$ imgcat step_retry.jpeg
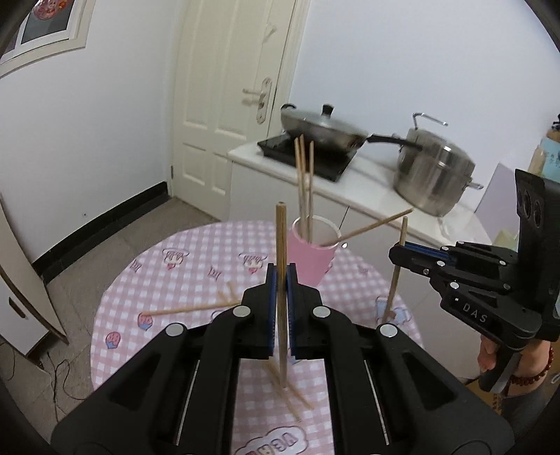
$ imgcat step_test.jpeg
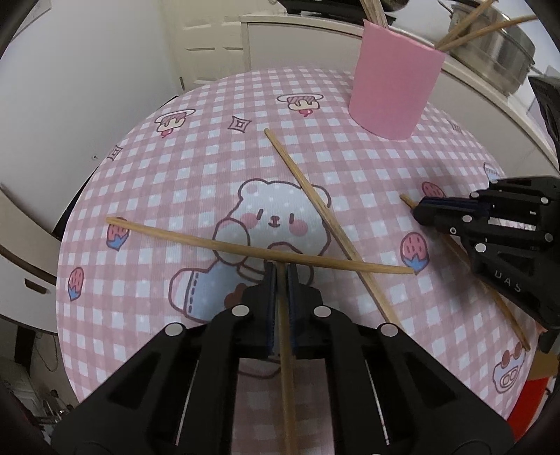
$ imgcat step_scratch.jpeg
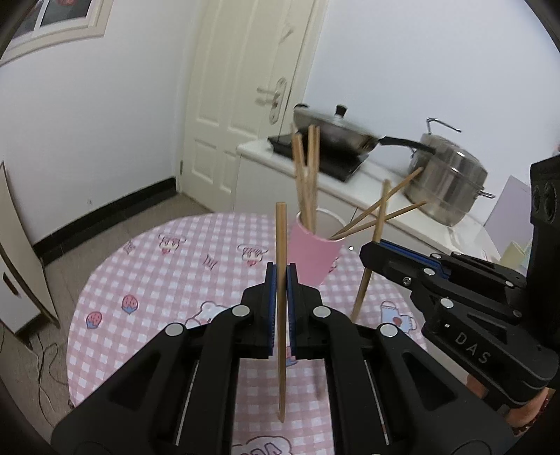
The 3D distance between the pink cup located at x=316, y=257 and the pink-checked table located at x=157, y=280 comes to 24.2cm.
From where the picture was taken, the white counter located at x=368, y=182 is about 65.3cm away.
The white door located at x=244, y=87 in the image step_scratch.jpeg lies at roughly 106.2cm from the camera.
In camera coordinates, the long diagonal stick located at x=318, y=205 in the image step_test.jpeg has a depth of 14.9cm.
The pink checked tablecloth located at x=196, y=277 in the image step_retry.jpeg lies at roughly 34.5cm from the camera.
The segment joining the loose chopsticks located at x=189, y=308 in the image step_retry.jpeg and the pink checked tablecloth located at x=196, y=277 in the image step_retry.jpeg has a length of 6.7cm.
